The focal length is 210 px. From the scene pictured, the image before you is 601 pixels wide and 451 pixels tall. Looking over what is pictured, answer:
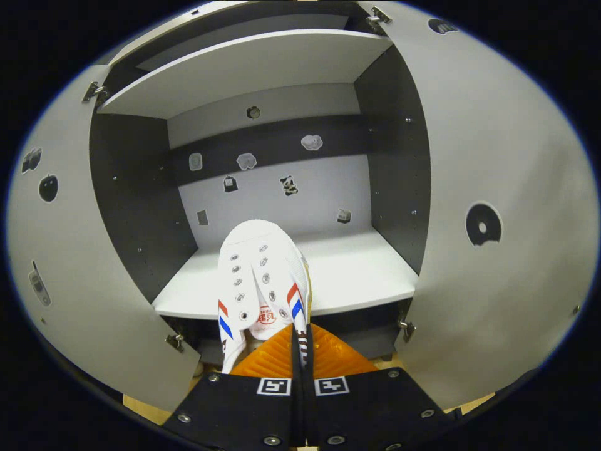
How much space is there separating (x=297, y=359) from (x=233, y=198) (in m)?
0.462

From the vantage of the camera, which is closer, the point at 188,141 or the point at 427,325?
the point at 427,325

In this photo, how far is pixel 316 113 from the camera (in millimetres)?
406

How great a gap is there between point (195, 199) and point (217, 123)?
0.233m

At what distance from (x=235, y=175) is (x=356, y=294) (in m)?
0.401

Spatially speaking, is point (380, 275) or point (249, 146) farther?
point (249, 146)

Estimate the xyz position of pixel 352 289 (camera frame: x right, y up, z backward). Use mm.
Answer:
(84, -116, -299)

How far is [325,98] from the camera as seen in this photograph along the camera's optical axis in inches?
15.28

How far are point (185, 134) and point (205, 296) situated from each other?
0.443 metres

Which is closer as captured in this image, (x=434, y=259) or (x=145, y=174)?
(x=434, y=259)

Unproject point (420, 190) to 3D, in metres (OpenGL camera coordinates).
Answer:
(0.174, 0.058, -0.247)

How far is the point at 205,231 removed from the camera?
51.6 centimetres

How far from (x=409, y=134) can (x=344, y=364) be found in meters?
0.307

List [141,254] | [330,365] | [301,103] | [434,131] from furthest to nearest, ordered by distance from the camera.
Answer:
[301,103], [141,254], [434,131], [330,365]

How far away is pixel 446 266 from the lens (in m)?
0.187

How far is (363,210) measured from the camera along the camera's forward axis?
1.679ft

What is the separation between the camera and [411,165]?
9.95 inches

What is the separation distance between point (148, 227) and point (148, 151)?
20.4cm

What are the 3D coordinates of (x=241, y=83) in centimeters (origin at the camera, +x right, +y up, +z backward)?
(-12.8, 35.9, -31.8)

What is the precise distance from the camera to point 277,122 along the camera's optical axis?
0.413 metres

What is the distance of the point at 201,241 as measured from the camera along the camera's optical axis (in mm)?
527

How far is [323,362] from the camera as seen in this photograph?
8.2 cm

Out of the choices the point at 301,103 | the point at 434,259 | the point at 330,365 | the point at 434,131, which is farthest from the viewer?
the point at 301,103
